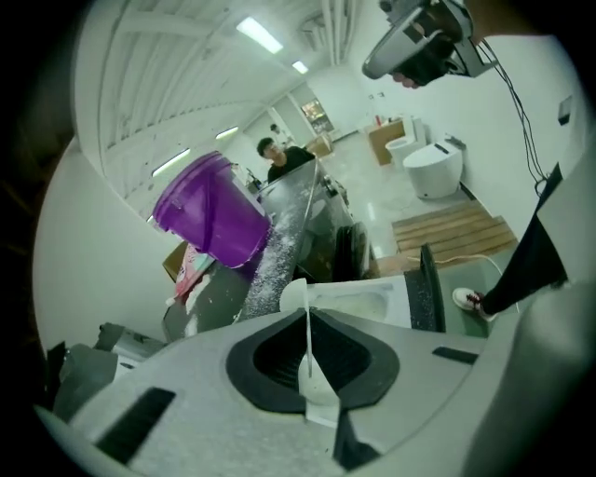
The range from the camera to the point at x=389, y=129 is 1750 millimeters.
From the viewpoint of this photo, the point at x=235, y=320 is 158 millimeters away.
The point at x=425, y=174 lies at a distance from the point at x=210, y=320 of about 1839 millimeters.
Depth comparison of the point at x=192, y=263 and the point at x=417, y=183: the farther is the point at x=417, y=183.
The distance of the point at x=389, y=129 from the point at x=192, y=263 is about 2936 millimeters.
Along the camera's viewing axis, the point at x=425, y=174 is 1089 millimeters out.
Between the point at x=210, y=320 and the point at x=325, y=178, the one that comes first in depth is the point at x=210, y=320.
The distance separating the point at x=417, y=183 and the point at x=235, y=320 is roughly 1863 millimeters.
